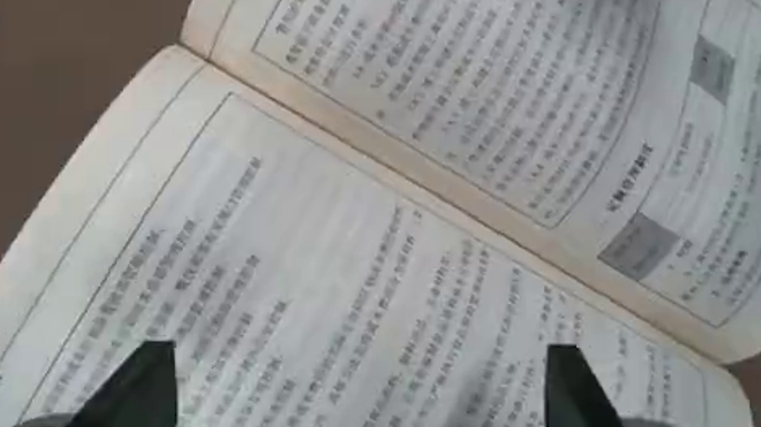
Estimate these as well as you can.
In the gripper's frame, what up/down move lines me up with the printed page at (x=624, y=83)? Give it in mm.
65 mm up
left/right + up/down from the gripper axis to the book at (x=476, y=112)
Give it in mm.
33 mm right; 56 mm up
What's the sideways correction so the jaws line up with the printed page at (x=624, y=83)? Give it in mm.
85 mm right
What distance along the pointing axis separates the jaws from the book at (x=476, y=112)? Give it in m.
0.057 m
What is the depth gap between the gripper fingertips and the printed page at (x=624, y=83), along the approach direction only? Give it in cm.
7.1 cm
